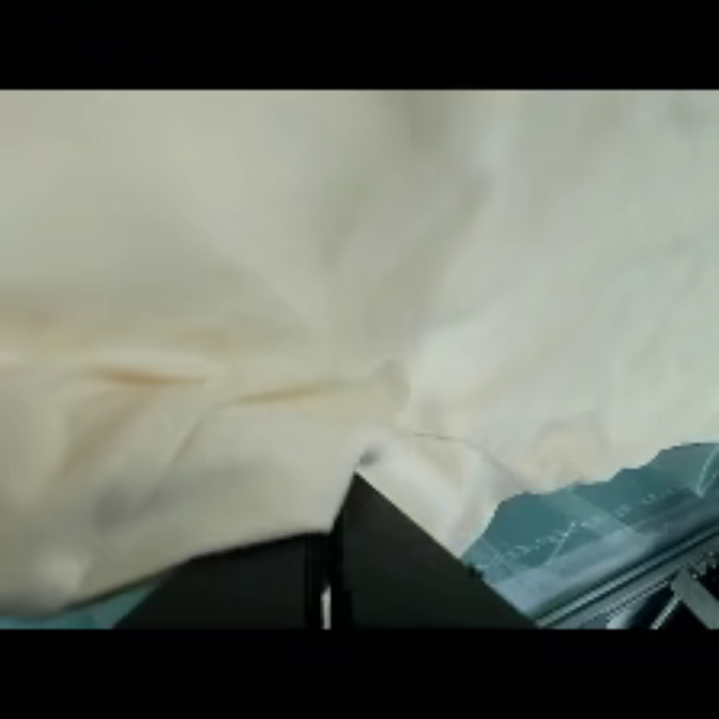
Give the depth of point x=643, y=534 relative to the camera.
48.7 centimetres.

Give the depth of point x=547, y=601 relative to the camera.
44.4 centimetres.

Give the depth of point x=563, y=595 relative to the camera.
46.0 centimetres.

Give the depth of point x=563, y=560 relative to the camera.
41.8 centimetres.

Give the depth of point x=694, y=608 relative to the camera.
55.9 centimetres.

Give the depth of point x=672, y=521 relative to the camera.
51.1 centimetres.

